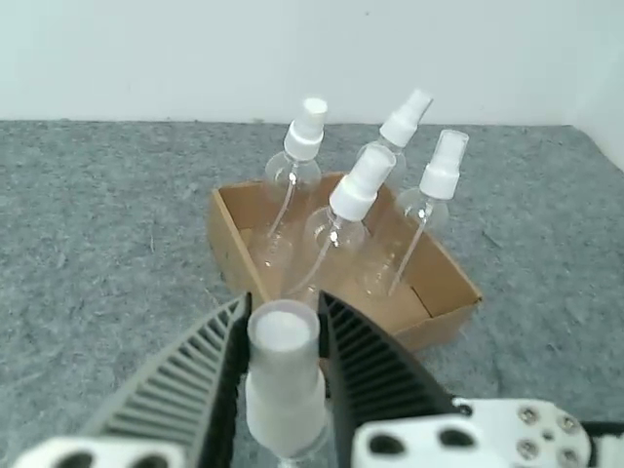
Input: How far from the camera would you say the surface at (553, 279) is?
Options: 42.6 cm | 21.9 cm | 82.9 cm | 161.5 cm
Output: 42.6 cm
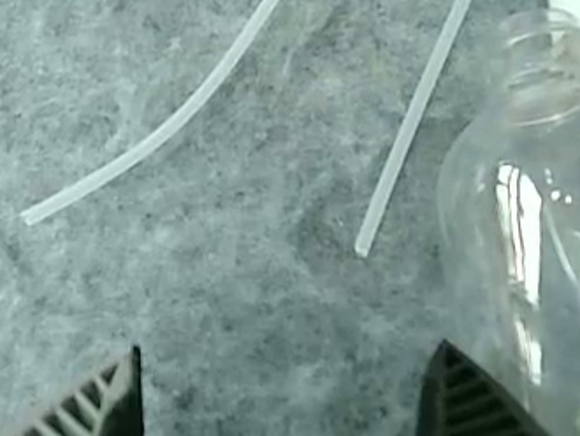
Input: How far from the camera would you say the surface at (178, 218) is?
Options: 23.1 cm | 16.3 cm
Output: 16.3 cm
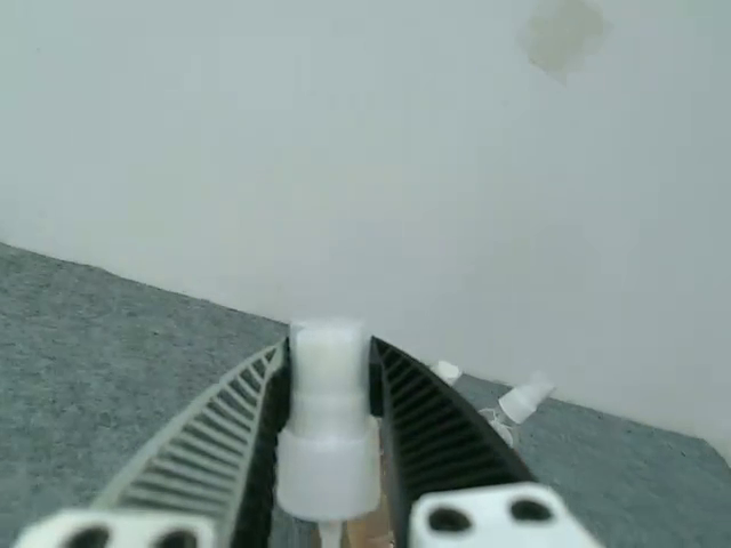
Input: How far from the camera would you say the surface at (627, 301) is?
Options: 59.3 cm | 40.2 cm
Output: 59.3 cm
